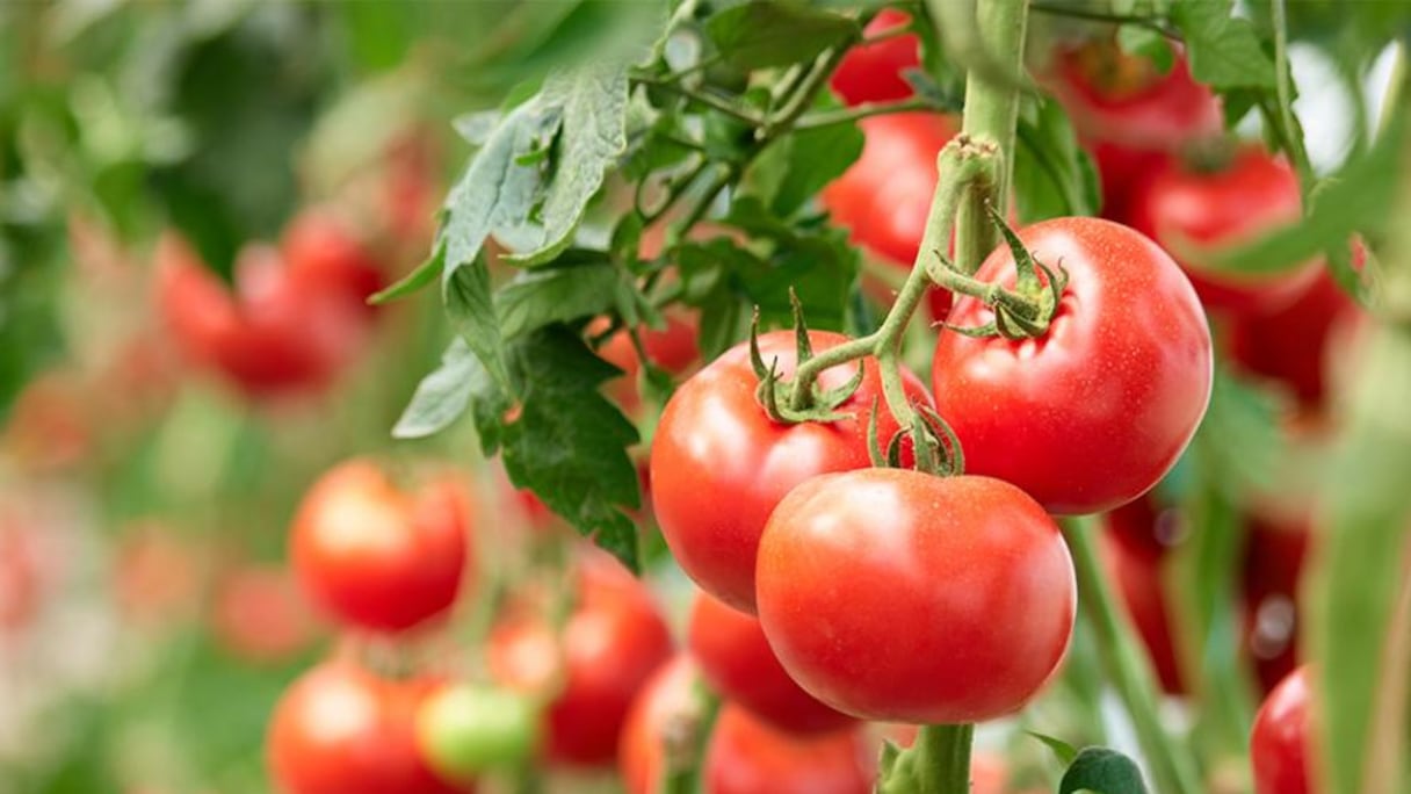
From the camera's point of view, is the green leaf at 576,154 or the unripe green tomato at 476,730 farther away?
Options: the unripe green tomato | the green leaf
the unripe green tomato
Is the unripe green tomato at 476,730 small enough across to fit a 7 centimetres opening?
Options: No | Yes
Yes
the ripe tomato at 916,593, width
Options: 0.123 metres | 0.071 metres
0.071 metres
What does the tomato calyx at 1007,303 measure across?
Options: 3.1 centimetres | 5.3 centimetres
3.1 centimetres
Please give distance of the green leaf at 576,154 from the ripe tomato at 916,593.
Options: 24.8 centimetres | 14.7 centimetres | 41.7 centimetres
14.7 centimetres
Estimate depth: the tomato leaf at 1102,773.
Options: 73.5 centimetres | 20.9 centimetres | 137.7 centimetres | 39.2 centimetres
73.5 centimetres
